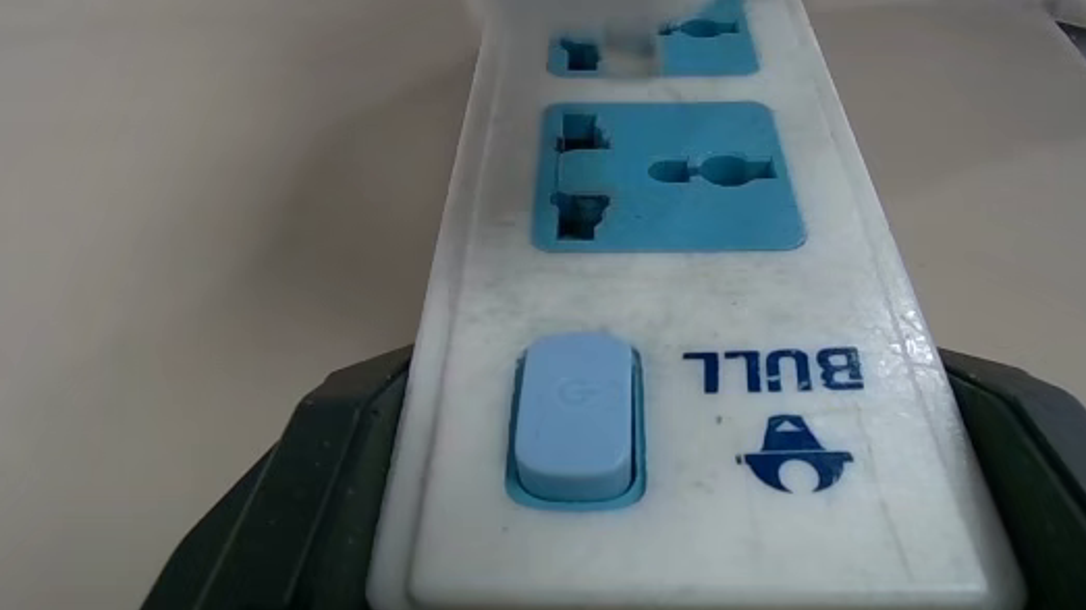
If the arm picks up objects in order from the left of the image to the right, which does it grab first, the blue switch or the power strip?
the blue switch
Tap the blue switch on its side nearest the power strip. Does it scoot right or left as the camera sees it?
left
